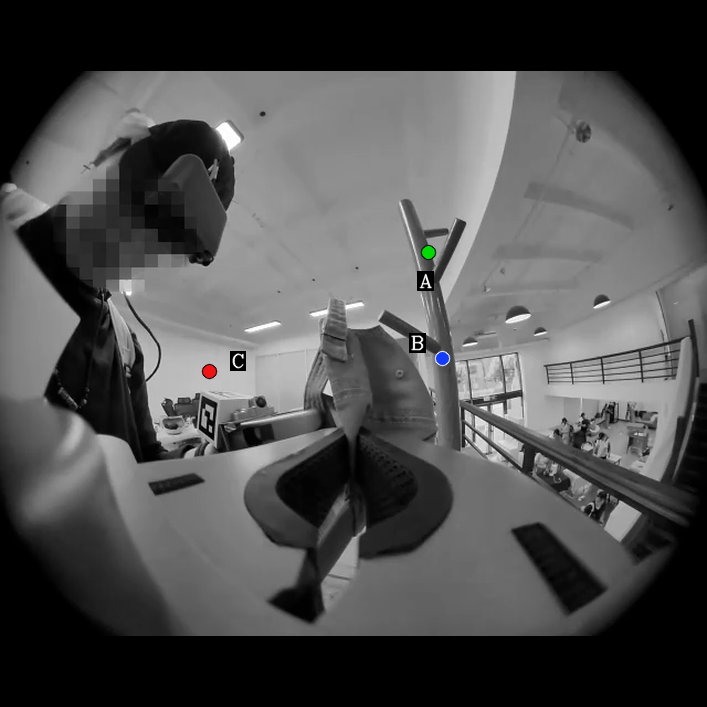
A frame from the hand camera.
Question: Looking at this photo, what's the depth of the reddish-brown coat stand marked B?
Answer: I'd say 20 centimetres.

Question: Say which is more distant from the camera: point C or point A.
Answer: I'd go with point C.

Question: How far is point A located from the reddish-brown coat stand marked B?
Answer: 17 centimetres or so.

